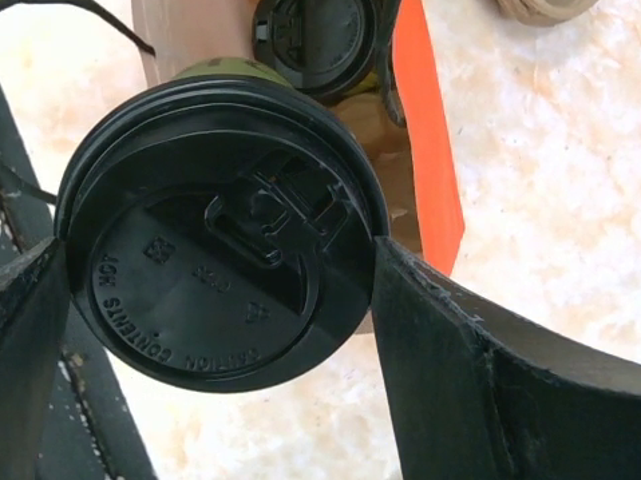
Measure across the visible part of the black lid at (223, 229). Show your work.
Physical size ≈ 8.0 cm
Edges: (186, 81), (263, 387)
Size in pixels = √((263 − 186)² + (387 − 81)²) = 316 px
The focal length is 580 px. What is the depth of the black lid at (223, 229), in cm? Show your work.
Distance from the camera = focal length × physical size / size in pixels = 580 × 8.0 / 316 = 14.7 cm
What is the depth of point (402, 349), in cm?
11.8
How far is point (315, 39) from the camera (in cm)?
40.7
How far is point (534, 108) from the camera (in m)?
0.54
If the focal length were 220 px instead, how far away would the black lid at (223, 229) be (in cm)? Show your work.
Distance from the camera = focal length × physical size / size in pixels = 220 × 8.0 / 316 = 5.6 cm
